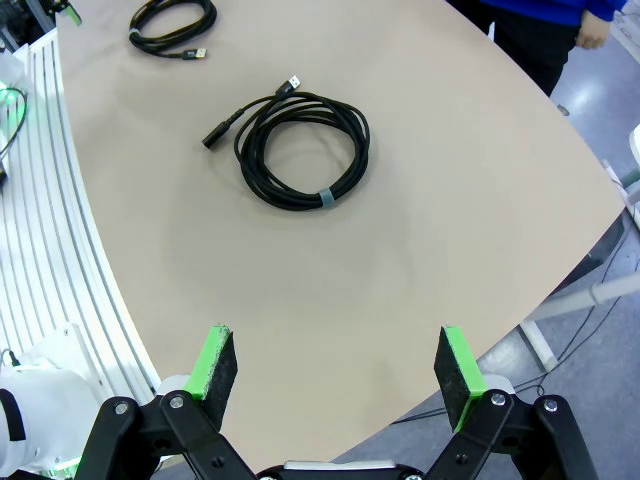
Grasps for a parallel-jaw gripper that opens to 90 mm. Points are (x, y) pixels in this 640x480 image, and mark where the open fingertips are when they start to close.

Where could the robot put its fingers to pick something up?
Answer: [[243, 102], [284, 134]]

